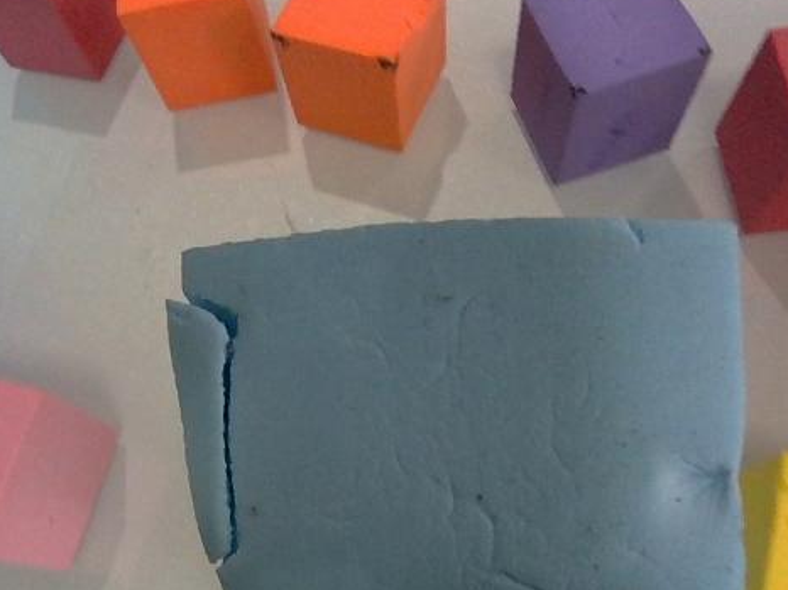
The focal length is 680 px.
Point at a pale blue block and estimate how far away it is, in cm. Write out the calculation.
Location: (476, 423)
Endpoints: (195, 502), (738, 502)
Size in the image = 738 - 195 = 543 px
Real size ≈ 5.4 cm
Distance = focal length · real size / size in the image = 680 · 5.4 / 543 = 6.8 cm
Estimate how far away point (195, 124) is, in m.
0.365
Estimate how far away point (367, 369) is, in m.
0.067
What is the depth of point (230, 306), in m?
0.070
